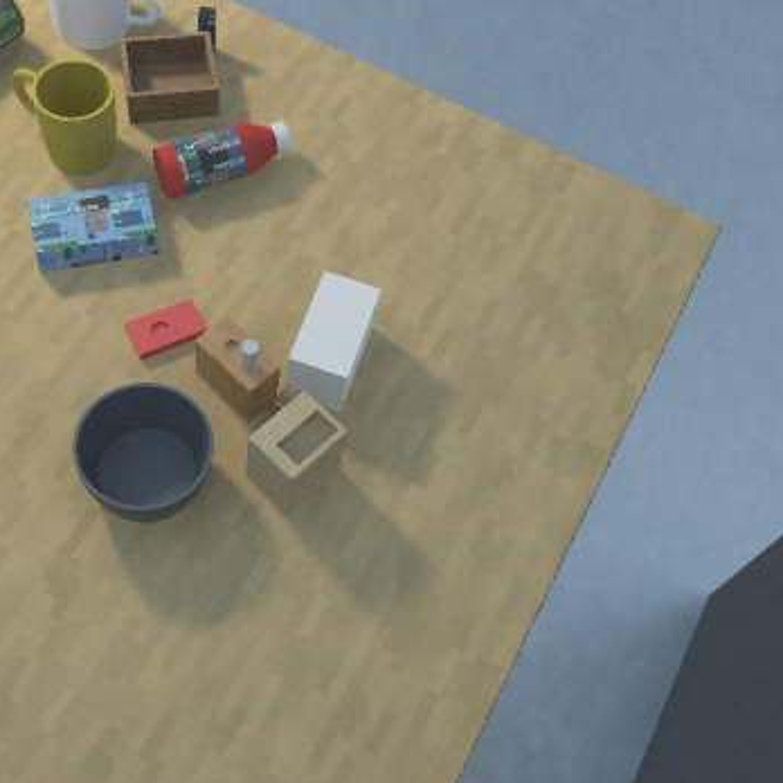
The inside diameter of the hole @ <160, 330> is 2 centimeters.
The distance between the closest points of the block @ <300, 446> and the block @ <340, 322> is 3 centimeters.
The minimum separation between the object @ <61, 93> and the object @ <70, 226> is 4 centimeters.
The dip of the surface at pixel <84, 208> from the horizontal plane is 0 deg.
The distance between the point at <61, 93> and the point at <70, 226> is 14 centimeters.
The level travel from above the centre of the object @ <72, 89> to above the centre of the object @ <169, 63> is 11 centimeters.
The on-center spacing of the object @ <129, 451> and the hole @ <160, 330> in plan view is 13 centimeters.
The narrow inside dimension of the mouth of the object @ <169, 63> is 7 centimeters.
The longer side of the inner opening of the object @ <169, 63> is 8 centimeters.
